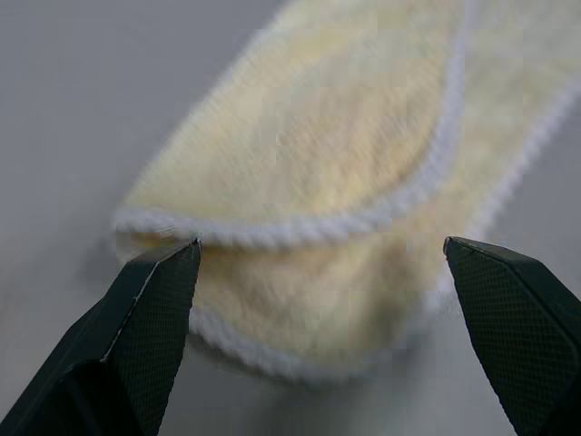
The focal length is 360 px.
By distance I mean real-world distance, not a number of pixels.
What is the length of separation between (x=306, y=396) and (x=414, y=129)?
11.2 cm

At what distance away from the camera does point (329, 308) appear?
0.400 ft

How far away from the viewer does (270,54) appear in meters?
0.17

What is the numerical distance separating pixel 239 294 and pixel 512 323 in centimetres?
8.1

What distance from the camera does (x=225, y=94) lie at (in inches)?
6.41

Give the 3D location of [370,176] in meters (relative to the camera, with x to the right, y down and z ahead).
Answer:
(0.031, -0.017, 0.140)

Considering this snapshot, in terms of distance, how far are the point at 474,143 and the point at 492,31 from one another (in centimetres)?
7.4

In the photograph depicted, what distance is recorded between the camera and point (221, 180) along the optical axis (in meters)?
0.14

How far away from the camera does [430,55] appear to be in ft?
0.56

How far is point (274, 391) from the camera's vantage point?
11.1 cm

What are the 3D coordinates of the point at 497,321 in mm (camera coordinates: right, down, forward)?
(46, 22, 78)

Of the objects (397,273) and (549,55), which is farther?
(549,55)

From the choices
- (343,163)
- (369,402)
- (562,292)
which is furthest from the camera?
(343,163)

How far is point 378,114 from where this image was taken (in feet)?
0.50

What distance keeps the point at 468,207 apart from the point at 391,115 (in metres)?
0.05

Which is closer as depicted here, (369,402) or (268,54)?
(369,402)

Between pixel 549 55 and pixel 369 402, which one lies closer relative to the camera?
pixel 369 402

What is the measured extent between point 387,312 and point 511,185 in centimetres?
7.5

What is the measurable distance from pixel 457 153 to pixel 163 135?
127mm

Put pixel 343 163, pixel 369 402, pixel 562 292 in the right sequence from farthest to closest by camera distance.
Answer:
1. pixel 343 163
2. pixel 369 402
3. pixel 562 292

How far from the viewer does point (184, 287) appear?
0.09 metres

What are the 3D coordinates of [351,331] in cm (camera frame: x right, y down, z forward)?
(2.0, 3.7, 11.8)

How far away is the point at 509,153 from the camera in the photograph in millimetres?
149
